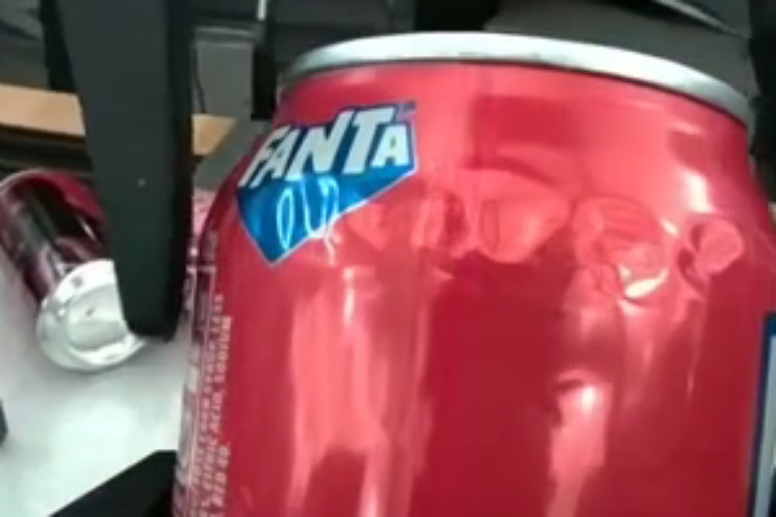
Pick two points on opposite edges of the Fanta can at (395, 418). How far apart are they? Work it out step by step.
True size: about 5.5 cm
Endpoints: (184, 401), (771, 451)
Size in pixels = sqrt((771 - 184)^2 + (451 - 401)^2) = 589 px
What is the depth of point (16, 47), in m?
2.61
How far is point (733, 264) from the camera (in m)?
0.07
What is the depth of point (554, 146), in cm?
7.0
